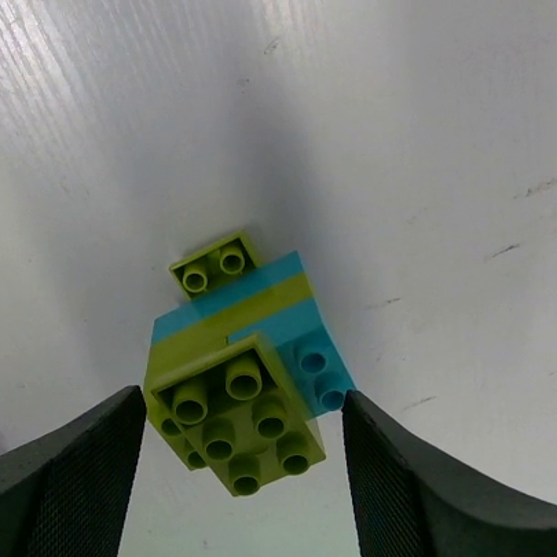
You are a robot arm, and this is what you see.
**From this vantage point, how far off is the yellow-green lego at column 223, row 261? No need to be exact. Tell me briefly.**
The depth is 219 mm.

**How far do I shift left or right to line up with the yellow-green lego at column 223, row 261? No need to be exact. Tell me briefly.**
11 mm left.

